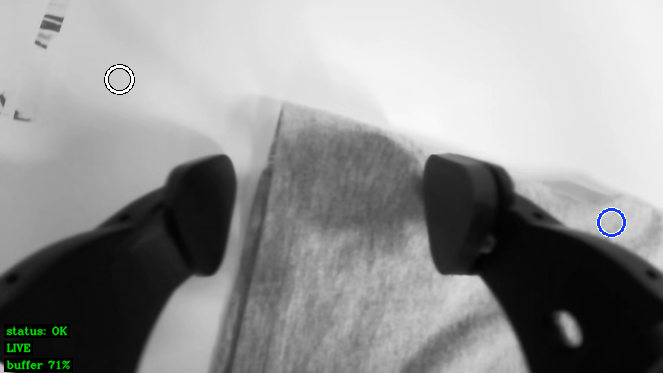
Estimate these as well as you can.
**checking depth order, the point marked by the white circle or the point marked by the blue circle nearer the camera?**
point marked by the white circle

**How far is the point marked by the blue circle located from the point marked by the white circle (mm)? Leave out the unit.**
263

